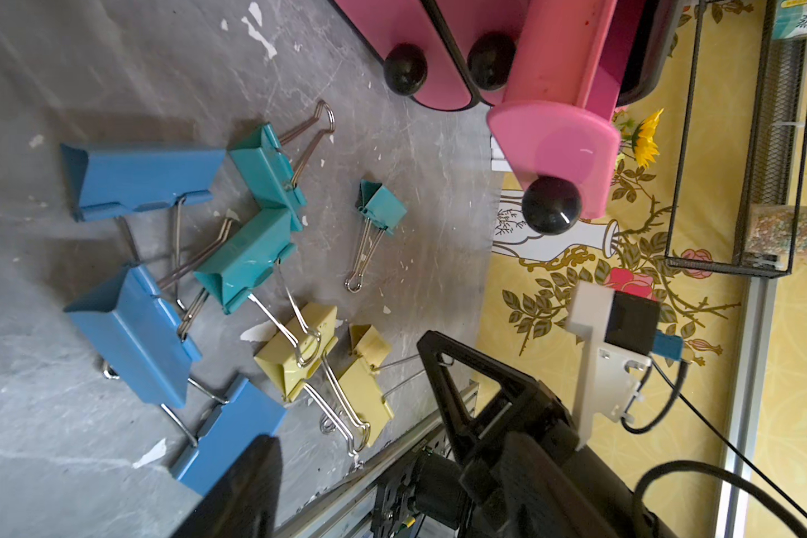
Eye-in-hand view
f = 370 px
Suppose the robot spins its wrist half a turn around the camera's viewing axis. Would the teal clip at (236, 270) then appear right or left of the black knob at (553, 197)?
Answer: right
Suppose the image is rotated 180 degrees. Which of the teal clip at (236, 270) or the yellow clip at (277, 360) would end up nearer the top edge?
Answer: the yellow clip
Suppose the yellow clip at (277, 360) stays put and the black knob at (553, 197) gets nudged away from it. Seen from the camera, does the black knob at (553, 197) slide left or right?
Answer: right
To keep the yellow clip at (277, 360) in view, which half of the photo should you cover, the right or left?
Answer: right
